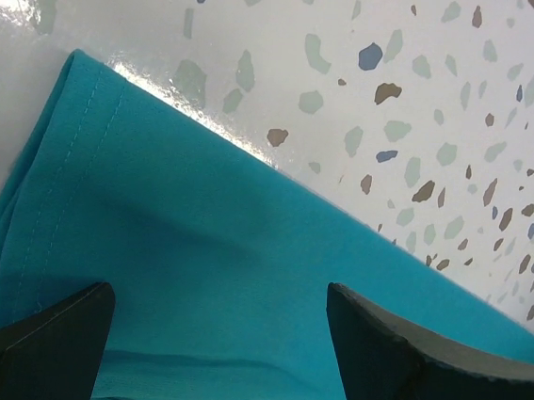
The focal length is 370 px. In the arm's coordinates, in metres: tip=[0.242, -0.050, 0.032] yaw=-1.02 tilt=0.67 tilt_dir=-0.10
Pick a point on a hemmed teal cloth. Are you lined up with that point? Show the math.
Hemmed teal cloth: at (218, 254)
Spot straight below the gripper: (199, 268)
Error right in the picture ≈ 0.009 m
Error up in the picture ≈ 0.006 m
Picture right, in the arm's axes = (cos(yaw), sin(yaw)) = (cos(-1.02), sin(-1.02)) = (0.523, -0.852)
Picture up, in the arm's axes = (-sin(yaw), cos(yaw)) = (0.852, 0.523)
Move = error right × picture right + error up × picture up = 0.009 × (0.523, -0.852) + 0.006 × (0.852, 0.523) = (0.010, -0.005) m
New position = tip + move = (0.242, -0.050) + (0.010, -0.005) = (0.252, -0.055) m
Distance to move = √(0.010² + (-0.005)²) = 0.011 m
Lined up (within 0.02 m)? 0.011 < 0.02, so yes
